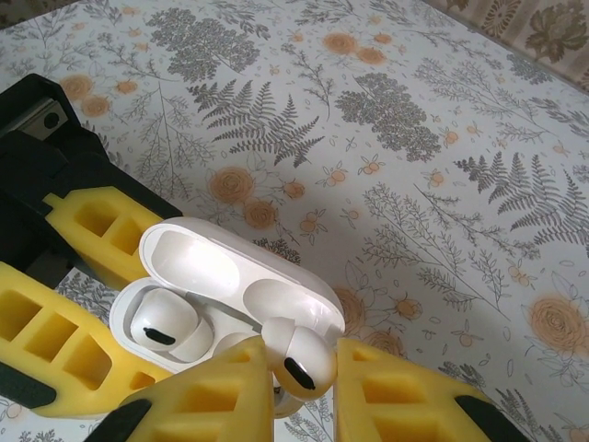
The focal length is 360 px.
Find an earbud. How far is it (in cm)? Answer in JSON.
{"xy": [167, 324], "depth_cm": 9.0}
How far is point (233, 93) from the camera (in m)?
0.386
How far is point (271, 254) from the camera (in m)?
0.099
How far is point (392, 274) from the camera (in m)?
0.293
